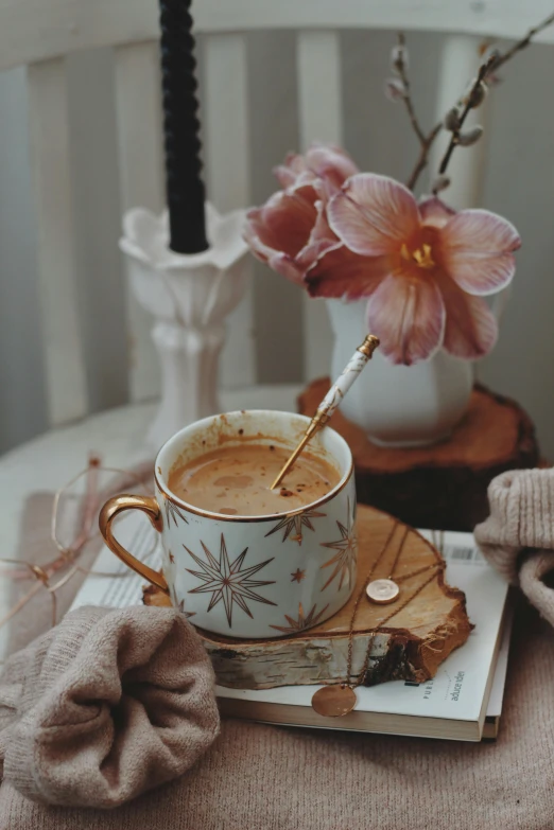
Prompt: depth from camera for the pink flower near column 416, row 268
Give it in cm. Format: JSON
Response: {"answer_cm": 77.1}

Prompt: Teleop here, how wide is the white ceramic mug so I can set the jaws in cm? Format: JSON
Response: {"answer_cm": 11.3}

Prompt: how wide the pink flower near column 416, row 268 is in cm? Format: JSON
Response: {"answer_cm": 10.0}

Prompt: What's the spatial distance between the pink flower near column 416, row 268 and the white candle holder near column 187, row 308 in cm? Format: JSON
Response: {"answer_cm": 15.7}

Prompt: What's the distance to the chair slat near column 56, row 240 from the camera position in cm? Format: JSON
Response: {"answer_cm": 94.0}

Prompt: Farther one, the white ceramic mug or the white candle holder? Format: JSON
Response: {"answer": "white candle holder"}

